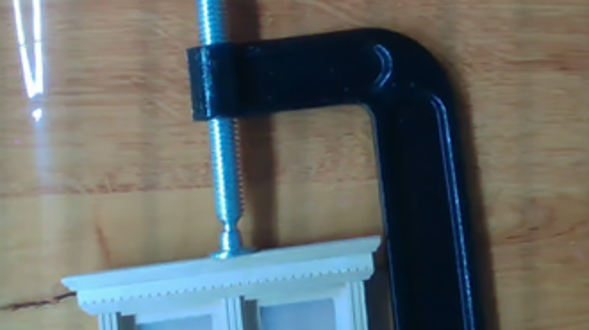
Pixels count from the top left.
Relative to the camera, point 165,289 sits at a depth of 42.0 cm.
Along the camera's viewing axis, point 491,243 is 42.1 cm out.
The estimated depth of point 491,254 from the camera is 42.1 cm.
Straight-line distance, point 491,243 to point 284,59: 14.6 cm.
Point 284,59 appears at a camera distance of 41.4 cm.
